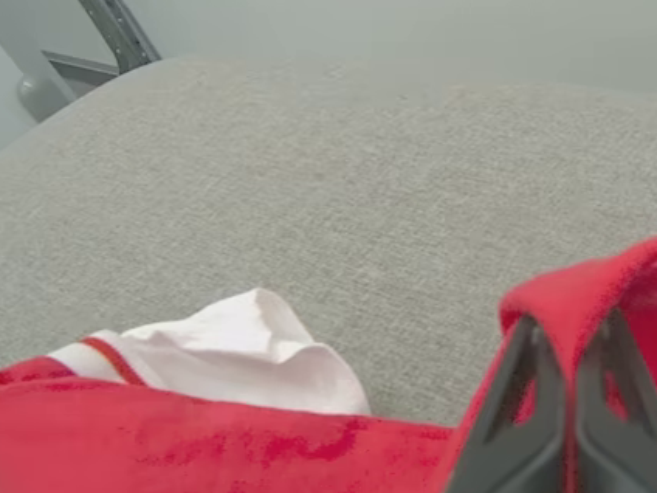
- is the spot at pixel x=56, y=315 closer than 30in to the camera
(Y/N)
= Y
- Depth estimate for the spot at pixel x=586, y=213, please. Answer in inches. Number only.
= 10.8
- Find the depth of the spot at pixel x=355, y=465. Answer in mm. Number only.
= 182
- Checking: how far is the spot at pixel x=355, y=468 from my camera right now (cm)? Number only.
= 18.1
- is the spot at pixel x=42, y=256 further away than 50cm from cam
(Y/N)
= N
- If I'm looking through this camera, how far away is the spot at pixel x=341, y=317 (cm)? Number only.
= 28.3
